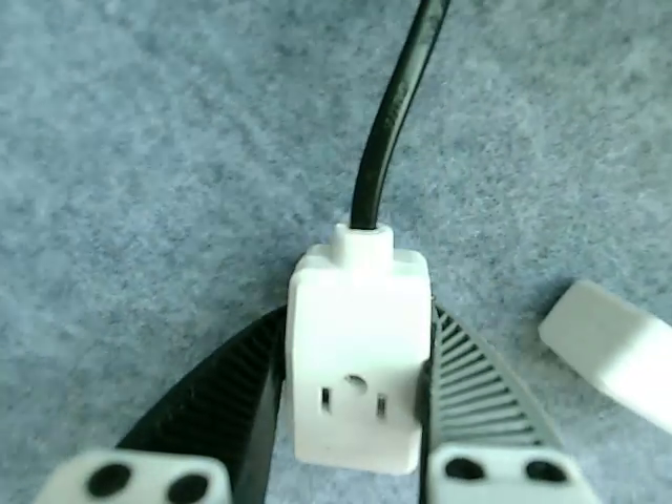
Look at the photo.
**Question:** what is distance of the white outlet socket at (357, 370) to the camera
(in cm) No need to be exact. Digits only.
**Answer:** 10

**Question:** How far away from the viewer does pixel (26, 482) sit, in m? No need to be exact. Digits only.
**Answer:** 0.15

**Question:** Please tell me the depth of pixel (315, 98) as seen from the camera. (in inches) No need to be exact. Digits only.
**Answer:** 5

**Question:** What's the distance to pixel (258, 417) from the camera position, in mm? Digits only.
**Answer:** 93

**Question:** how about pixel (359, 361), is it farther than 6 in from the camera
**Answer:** No

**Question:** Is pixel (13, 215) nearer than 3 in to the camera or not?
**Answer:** No

